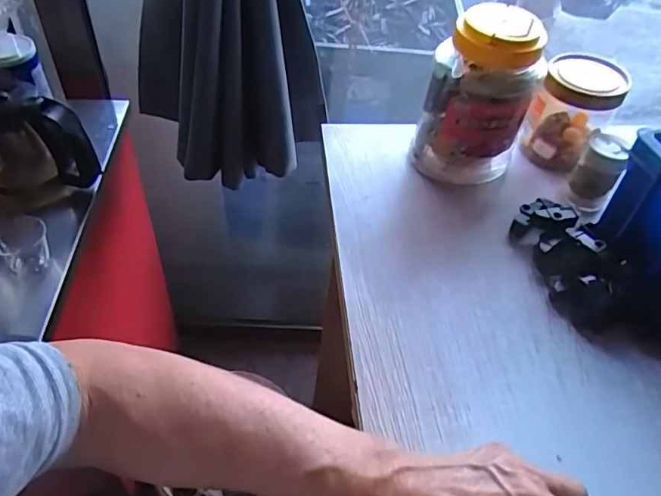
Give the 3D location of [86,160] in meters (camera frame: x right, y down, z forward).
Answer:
(-0.277, -0.100, 0.599)

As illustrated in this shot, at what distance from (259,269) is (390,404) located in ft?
3.167

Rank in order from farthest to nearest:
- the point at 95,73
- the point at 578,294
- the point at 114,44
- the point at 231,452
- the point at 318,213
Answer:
the point at 318,213, the point at 114,44, the point at 95,73, the point at 578,294, the point at 231,452

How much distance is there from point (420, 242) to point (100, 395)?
1.140ft

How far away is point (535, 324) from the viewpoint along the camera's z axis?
0.497m

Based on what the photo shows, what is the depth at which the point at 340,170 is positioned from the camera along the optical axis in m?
0.637

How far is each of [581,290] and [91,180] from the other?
53.5cm

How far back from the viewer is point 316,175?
1161 mm

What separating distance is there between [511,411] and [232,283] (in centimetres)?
102.8

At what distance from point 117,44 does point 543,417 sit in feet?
2.694

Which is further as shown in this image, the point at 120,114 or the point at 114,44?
the point at 114,44

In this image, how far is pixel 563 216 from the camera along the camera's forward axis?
54.9cm

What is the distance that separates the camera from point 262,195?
4.200 feet

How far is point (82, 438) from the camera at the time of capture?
0.332 metres

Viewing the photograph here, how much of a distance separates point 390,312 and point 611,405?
0.192 metres

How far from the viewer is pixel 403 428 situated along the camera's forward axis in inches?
16.69

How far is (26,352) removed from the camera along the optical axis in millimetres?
317

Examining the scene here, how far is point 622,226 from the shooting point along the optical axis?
522 mm

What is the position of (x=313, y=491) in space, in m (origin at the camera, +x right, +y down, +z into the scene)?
(-0.011, 0.154, 0.338)

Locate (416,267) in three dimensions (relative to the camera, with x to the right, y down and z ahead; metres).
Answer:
(0.085, 0.020, 0.537)

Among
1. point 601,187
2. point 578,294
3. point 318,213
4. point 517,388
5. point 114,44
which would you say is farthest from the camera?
point 318,213

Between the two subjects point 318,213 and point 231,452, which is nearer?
point 231,452
